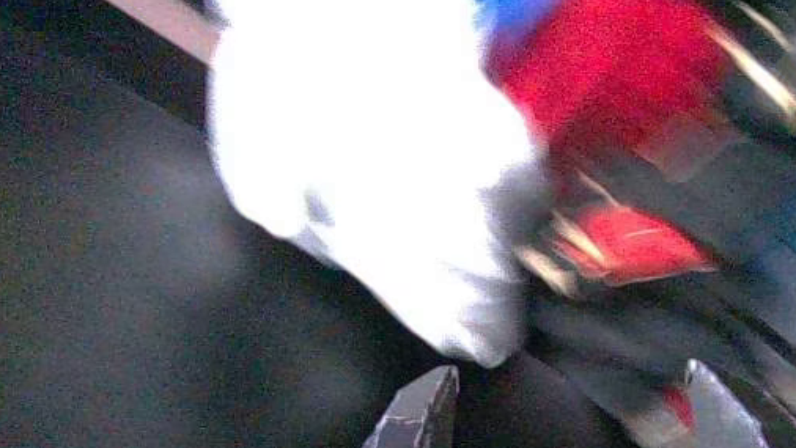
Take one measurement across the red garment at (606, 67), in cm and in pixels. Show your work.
Real span ~ 6.9 cm
Opposite edges: (522, 110), (709, 16)
Apparent span = sqrt((709 - 522)**2 + (110 - 16)**2) = 209 px
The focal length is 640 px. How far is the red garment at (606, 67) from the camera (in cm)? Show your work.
Depth = focal length * real span / apparent span = 640 * 6.9 / 209 = 21.1 cm
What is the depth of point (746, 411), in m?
0.088
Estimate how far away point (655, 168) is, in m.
0.246
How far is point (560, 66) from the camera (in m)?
0.223
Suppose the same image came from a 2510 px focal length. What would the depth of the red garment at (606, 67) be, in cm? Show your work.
Depth = focal length * real span / apparent span = 2510 * 6.9 / 209 = 82.9 cm
